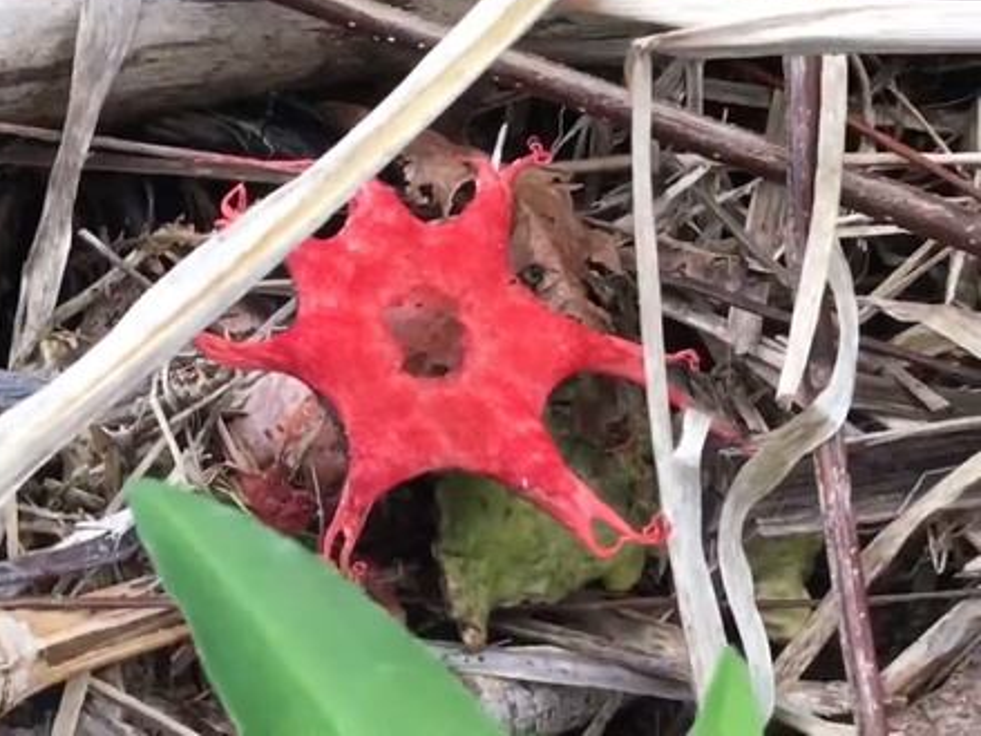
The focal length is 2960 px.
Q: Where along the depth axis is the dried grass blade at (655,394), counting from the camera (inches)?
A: 16.5 inches.
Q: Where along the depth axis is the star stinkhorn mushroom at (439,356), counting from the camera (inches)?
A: 17.1 inches.
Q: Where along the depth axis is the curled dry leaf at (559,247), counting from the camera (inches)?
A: 17.9 inches.
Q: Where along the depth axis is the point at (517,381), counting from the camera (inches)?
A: 16.8 inches.
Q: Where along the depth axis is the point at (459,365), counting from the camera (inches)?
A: 17.0 inches.
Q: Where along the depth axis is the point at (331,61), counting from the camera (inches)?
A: 18.7 inches.
